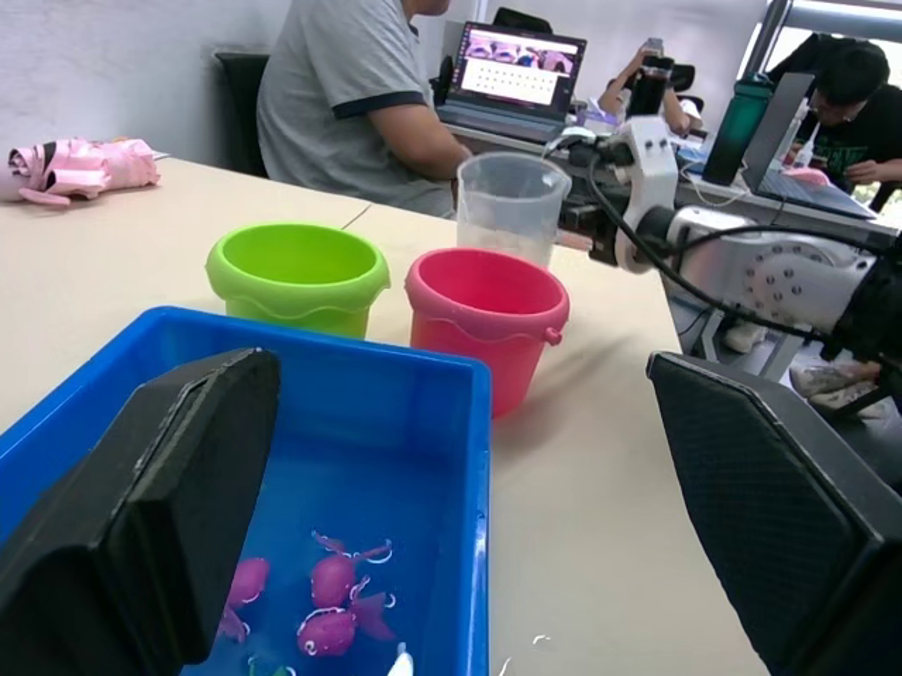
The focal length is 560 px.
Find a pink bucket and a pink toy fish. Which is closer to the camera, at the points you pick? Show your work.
Pink bucket: at (502, 317), depth ≈ 33.2 cm
Pink toy fish: at (248, 583), depth ≈ 23.3 cm
Compare the depths: 23.3 < 33.2
Answer: pink toy fish
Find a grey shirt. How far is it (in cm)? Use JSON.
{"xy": [343, 62], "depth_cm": 90.4}
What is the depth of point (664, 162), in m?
0.39
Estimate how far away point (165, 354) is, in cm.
30.7
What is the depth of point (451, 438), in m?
0.31
